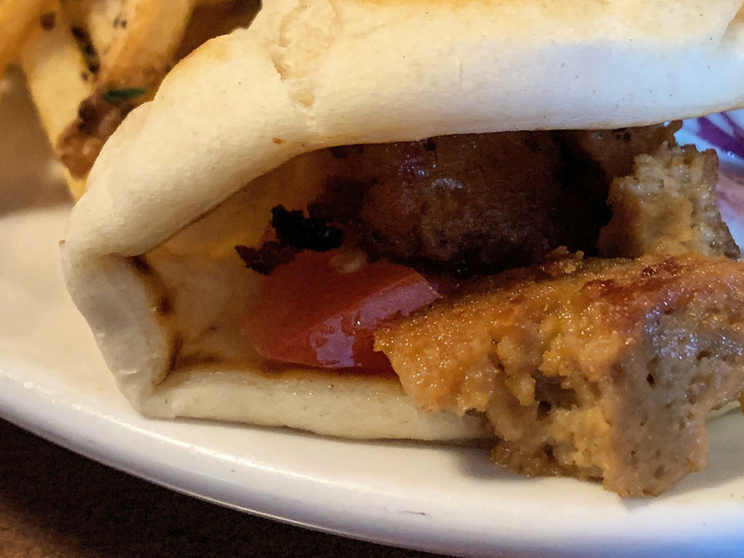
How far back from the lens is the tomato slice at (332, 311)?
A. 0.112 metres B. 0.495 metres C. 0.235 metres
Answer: C
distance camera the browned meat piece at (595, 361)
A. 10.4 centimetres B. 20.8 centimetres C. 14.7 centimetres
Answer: B
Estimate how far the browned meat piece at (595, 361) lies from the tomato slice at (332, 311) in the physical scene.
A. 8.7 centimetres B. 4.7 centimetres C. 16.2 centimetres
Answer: B
